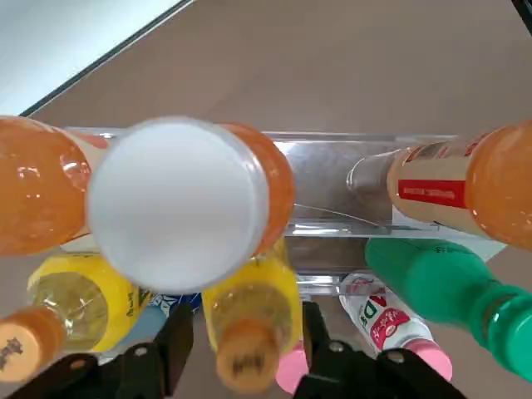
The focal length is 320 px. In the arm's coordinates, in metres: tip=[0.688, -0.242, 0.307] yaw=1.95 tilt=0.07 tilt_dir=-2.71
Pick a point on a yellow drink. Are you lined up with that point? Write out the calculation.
Yellow drink: pixel (248, 312)
Going straight down, the gripper lands at: (249, 313)
Error right in the image ~ 0.001 m
Error up in the image ~ 0.005 m
Image right, in the arm's axes = (cos(yaw), sin(yaw)) = (cos(1.95), sin(1.95)) = (-0.370, 0.929)
Image up, in the arm's axes = (-sin(yaw), cos(yaw)) = (-0.929, -0.370)
Move = error right * image right + error up * image up = 0.001 * (-0.370, 0.929) + 0.005 * (-0.929, -0.370) = (-0.005, -0.001) m
New position = tip + move = (0.688, -0.242) + (-0.005, -0.001) = (0.683, -0.243) m
Distance to move = sqrt((-0.005)**2 + (-0.001)**2) = 0.005 m
Lined up (within 0.02 m)? 0.005 < 0.02, so yes
